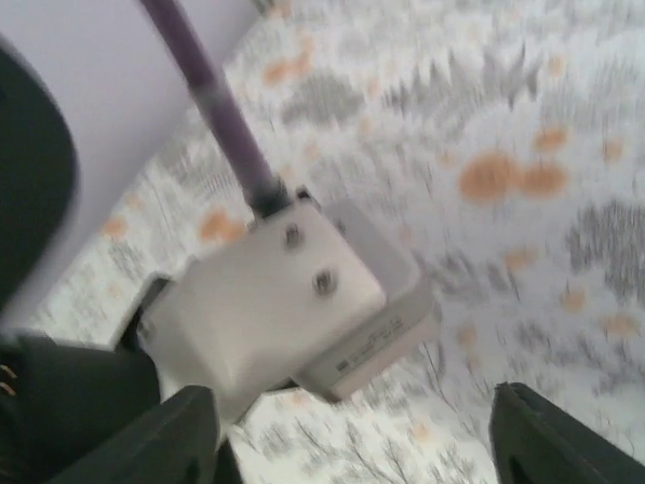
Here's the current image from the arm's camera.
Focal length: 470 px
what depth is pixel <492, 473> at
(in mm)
around 252 millimeters

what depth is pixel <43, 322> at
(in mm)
around 580 millimeters

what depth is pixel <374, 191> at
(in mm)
around 413 millimeters

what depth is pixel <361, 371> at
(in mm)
around 129 millimeters

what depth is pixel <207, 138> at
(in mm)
around 614 millimeters

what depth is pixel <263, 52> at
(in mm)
around 667 millimeters

